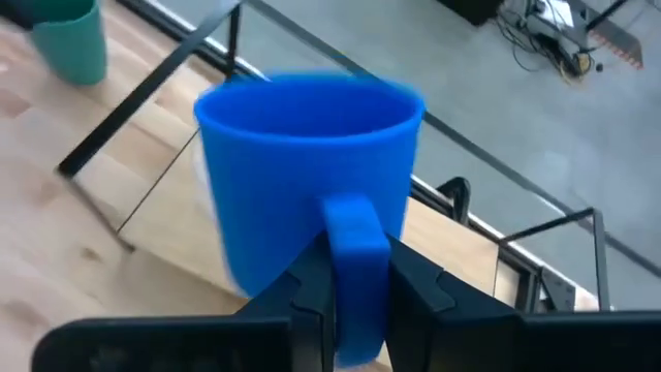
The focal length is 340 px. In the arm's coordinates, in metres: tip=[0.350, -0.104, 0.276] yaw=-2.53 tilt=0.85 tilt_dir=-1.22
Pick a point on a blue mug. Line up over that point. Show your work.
Blue mug: at (283, 153)
Spot straight below the gripper: (361, 242)
Offset right in the image ≈ -0.029 m
Offset up in the image ≈ 0.019 m
Image right, in the arm's axes = (cos(yaw), sin(yaw)) = (cos(-2.53), sin(-2.53)) = (-0.819, -0.574)
Image up, in the arm's axes = (-sin(yaw), cos(yaw)) = (0.574, -0.819)
Move = offset right × image right + offset up × image up = -0.029 × (-0.819, -0.574) + 0.019 × (0.574, -0.819) = (0.035, 0.001) m
Target = tip + move = (0.350, -0.104) + (0.035, 0.001) = (0.385, -0.103) m
Distance to move = √(0.035² + 0.001²) = 0.035 m
Already lined up (within 0.02 m)? 0.035 ≥ 0.02, so no
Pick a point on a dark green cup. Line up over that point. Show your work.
Dark green cup: at (67, 30)
Spot straight below the gripper: (361, 242)
Offset right in the image ≈ -0.222 m
Offset up in the image ≈ 0.244 m
Image right, in the arm's axes = (cos(yaw), sin(yaw)) = (cos(-2.53), sin(-2.53)) = (-0.819, -0.574)
Image up, in the arm's axes = (-sin(yaw), cos(yaw)) = (0.574, -0.819)
Move = offset right × image right + offset up × image up = -0.222 × (-0.819, -0.574) + 0.244 × (0.574, -0.819) = (0.322, -0.072) m
Target = tip + move = (0.350, -0.104) + (0.322, -0.072) = (0.672, -0.176) m
Distance to move = √(0.322² + (-0.072)²) = 0.330 m
Already lined up (within 0.02 m)? 0.330 ≥ 0.02, so no
